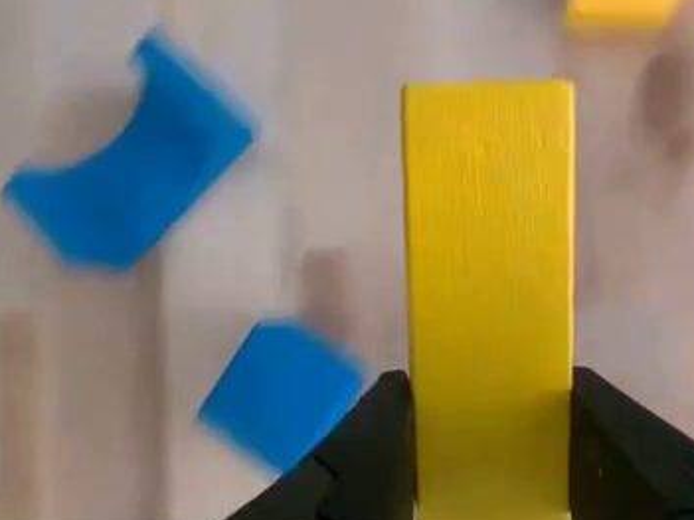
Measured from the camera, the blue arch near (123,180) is 20.1 cm away.
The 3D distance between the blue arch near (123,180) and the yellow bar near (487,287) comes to 14.5 cm.
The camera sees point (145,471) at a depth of 20.3 cm.
